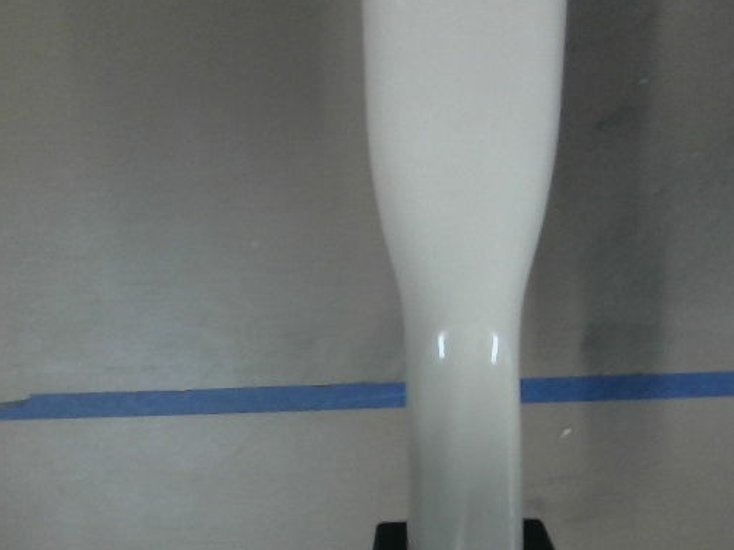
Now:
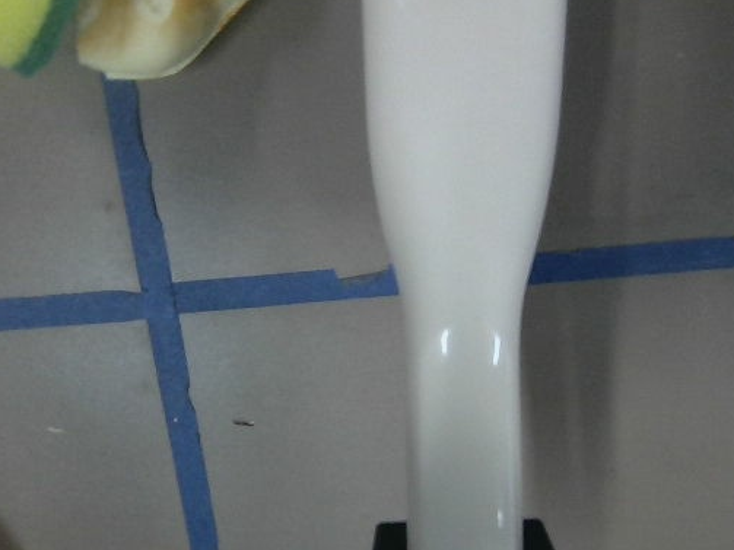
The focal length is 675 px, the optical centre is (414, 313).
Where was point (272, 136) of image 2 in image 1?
out of view
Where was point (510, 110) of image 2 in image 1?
moved
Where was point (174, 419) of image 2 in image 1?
out of view
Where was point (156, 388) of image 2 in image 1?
out of view
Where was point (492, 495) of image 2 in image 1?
moved
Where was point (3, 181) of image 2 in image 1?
out of view
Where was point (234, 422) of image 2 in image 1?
out of view
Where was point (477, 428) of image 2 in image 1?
moved
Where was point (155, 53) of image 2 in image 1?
out of view
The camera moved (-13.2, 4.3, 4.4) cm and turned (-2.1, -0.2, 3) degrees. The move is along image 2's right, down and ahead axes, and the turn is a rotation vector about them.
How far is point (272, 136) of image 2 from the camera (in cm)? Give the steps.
Same point in image 1: out of view, so can't triangulate
Estimated depth ≈ 19.3 cm
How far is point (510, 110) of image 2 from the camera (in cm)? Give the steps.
Same point in image 1: it moved, so can't triangulate
Estimated depth ≈ 11.9 cm
